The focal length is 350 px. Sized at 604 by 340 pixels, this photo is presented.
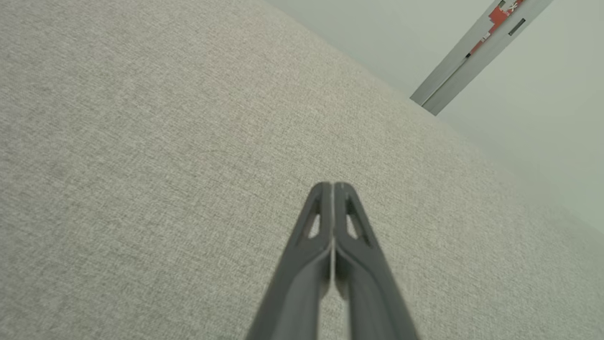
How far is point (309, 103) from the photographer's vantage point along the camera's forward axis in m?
0.295

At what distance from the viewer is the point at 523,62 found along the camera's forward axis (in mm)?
646

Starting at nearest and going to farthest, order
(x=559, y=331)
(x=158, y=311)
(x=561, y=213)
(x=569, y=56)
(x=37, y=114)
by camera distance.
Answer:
(x=158, y=311) < (x=37, y=114) < (x=559, y=331) < (x=561, y=213) < (x=569, y=56)

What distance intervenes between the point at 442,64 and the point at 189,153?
2.065 feet

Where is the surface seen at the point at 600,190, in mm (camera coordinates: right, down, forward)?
(706, 47, 763)

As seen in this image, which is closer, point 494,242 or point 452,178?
point 494,242

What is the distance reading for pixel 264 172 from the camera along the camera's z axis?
0.729 ft

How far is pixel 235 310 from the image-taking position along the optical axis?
6.48 inches

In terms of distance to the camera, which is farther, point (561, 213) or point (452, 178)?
point (561, 213)

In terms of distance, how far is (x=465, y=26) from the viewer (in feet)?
2.086

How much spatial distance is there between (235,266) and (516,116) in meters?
0.745

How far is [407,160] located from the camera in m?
0.313

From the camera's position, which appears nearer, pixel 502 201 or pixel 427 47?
pixel 502 201

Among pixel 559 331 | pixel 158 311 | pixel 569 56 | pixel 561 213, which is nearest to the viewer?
pixel 158 311

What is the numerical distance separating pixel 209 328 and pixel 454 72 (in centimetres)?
69.7

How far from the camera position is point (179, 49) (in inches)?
10.25

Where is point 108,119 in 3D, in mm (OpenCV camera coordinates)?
(-105, -28, 195)

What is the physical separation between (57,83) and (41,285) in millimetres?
113

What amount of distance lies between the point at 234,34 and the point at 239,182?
0.545 ft

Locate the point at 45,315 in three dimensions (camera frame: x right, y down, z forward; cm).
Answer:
(-9.7, 5.5, 13.3)

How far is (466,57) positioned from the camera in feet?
2.195

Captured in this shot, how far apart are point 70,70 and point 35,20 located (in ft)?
0.159

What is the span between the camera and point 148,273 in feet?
0.515
